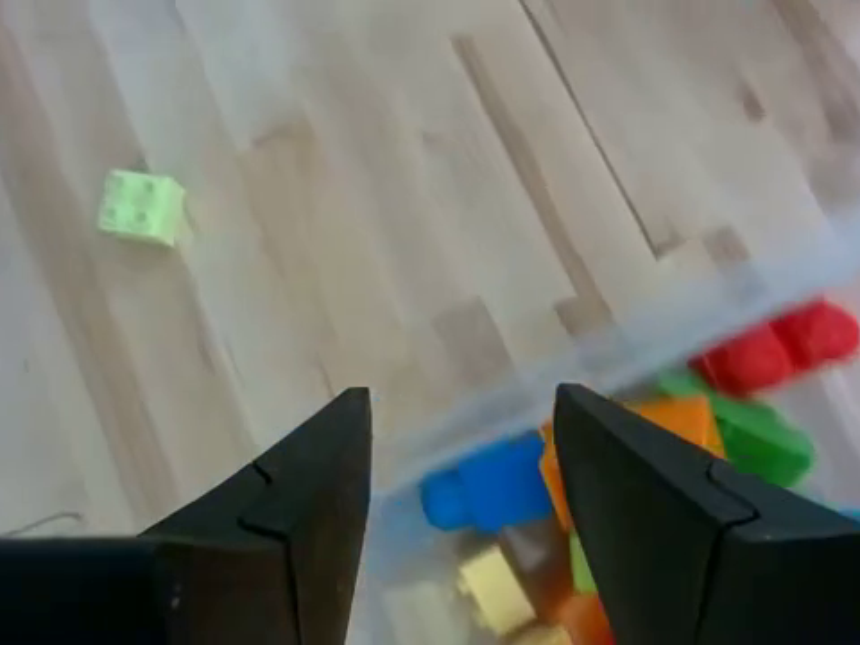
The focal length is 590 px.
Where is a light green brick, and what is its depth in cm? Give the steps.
Position in the image: (142, 205)
Endpoints: (136, 238), (149, 175)
Size in the image = √((149 − 136)² + (238 − 175)²) = 64 px
True size ≈ 3.3 cm
Distance = focal length × true size / size in the image = 590 × 3.3 / 64 = 30.4 cm
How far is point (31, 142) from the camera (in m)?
0.32
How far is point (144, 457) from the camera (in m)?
0.29
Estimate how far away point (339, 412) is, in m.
0.09
